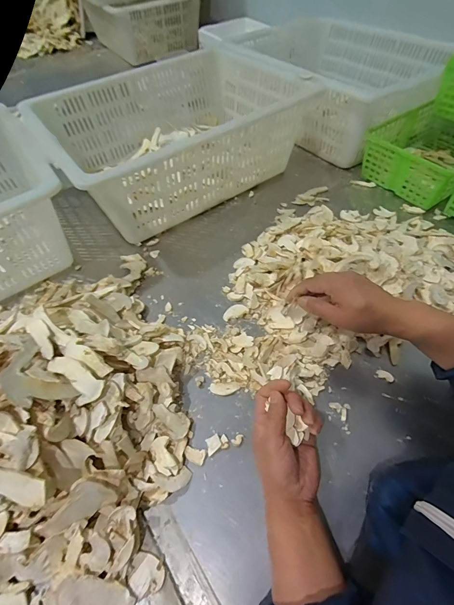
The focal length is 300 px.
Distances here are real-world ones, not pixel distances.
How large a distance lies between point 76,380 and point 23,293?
32.6 cm

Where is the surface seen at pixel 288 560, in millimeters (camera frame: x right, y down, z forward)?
(62, 257, 303)

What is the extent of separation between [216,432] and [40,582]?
24.9 centimetres

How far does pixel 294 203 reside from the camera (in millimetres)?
712

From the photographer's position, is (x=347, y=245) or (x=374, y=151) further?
(x=374, y=151)

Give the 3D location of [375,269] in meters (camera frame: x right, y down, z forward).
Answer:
(0.254, -0.056, 0.520)

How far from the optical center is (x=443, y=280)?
52.1cm

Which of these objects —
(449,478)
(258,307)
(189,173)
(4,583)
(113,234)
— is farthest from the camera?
(113,234)

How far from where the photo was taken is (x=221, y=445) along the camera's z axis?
0.41m

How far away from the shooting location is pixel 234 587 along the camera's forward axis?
13.19 inches

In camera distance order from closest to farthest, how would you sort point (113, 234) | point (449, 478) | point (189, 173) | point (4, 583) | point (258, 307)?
point (449, 478) < point (4, 583) < point (258, 307) < point (189, 173) < point (113, 234)

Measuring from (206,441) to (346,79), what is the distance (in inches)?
46.02

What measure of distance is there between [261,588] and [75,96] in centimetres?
96.1

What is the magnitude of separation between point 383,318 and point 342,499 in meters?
0.23

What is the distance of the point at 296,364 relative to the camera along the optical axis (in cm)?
46.3

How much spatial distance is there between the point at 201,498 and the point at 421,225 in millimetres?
650

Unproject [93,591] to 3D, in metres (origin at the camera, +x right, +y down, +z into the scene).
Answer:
(-0.141, 0.305, 0.322)

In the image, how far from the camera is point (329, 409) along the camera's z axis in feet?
1.42

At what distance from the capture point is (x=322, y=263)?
53.6cm

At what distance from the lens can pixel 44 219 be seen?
1.694ft

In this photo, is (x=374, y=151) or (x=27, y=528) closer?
(x=27, y=528)

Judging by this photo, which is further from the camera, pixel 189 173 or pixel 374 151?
pixel 374 151

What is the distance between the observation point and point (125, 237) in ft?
2.14
